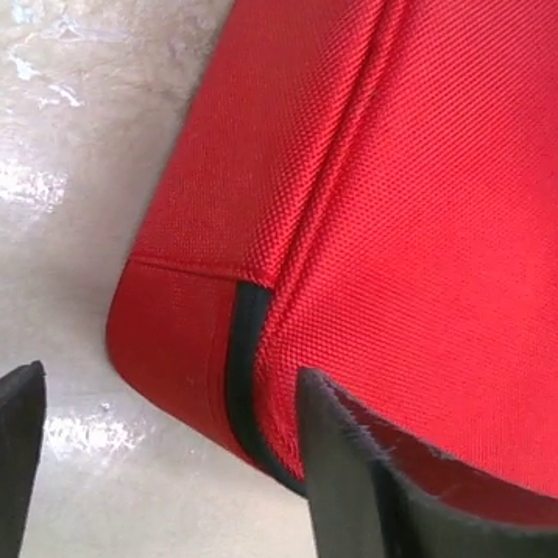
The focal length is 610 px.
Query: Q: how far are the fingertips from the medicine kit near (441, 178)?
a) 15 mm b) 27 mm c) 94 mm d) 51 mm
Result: c) 94 mm
